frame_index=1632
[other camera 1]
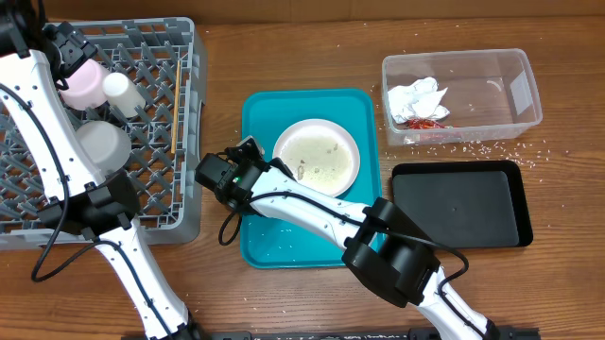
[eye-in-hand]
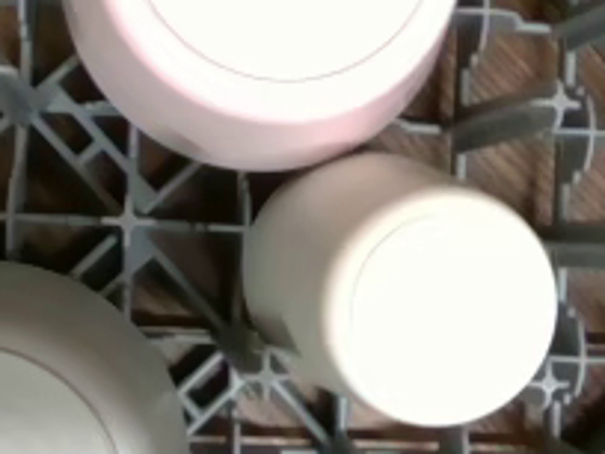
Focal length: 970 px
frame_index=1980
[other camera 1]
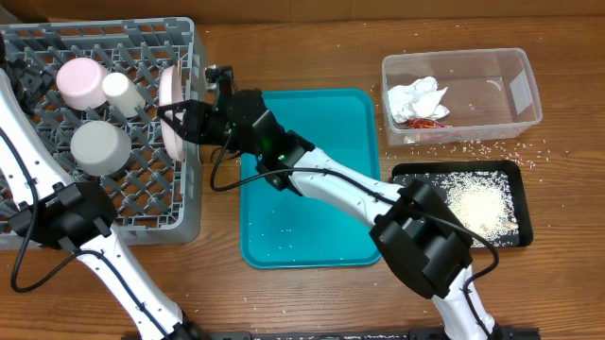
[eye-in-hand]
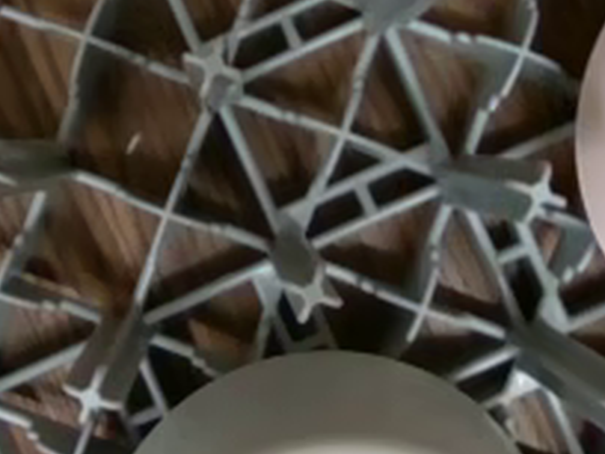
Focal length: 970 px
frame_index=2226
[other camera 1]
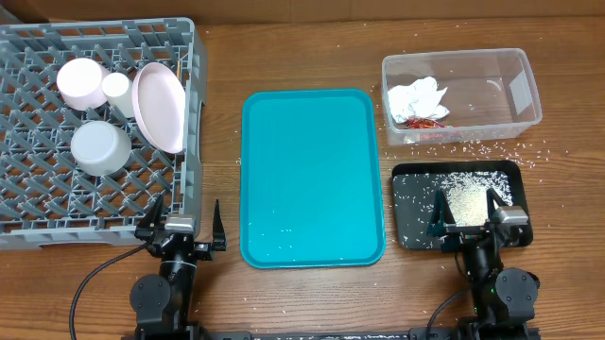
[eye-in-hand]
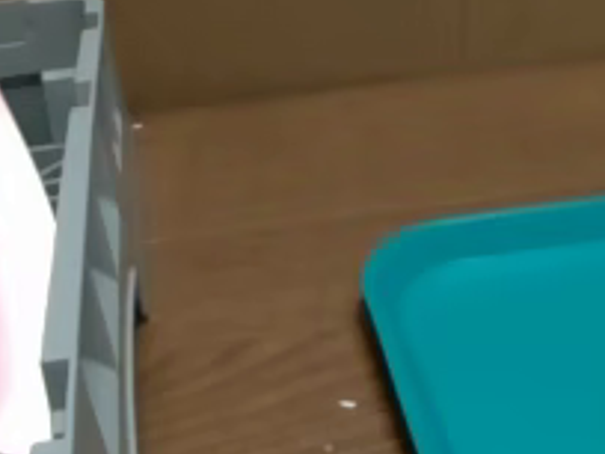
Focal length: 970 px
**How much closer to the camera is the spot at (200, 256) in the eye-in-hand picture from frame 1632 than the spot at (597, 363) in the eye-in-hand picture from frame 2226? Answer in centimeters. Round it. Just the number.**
6

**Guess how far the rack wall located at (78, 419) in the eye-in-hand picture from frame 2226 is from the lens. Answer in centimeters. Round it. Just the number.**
21

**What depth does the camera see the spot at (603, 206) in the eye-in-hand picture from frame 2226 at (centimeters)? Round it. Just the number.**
45

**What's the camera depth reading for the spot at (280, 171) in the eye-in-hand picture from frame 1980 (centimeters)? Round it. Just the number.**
28

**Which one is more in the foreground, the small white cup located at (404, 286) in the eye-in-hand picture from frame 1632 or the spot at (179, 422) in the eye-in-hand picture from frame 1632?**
small white cup located at (404, 286) in the eye-in-hand picture from frame 1632

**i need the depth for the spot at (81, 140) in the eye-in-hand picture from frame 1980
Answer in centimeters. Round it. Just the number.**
28

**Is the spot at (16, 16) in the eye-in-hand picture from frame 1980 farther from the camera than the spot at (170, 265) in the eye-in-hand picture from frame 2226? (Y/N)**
N

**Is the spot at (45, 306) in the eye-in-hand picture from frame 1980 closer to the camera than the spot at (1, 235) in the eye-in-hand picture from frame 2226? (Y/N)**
Y

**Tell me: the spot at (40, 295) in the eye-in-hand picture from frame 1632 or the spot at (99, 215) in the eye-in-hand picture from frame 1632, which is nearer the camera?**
spot at (40, 295) in the eye-in-hand picture from frame 1632

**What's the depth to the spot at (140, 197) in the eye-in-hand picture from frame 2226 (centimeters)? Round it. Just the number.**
50

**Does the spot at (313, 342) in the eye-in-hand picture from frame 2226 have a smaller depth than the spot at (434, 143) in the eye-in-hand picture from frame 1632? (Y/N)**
N

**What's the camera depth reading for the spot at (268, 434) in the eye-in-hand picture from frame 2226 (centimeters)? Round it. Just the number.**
36

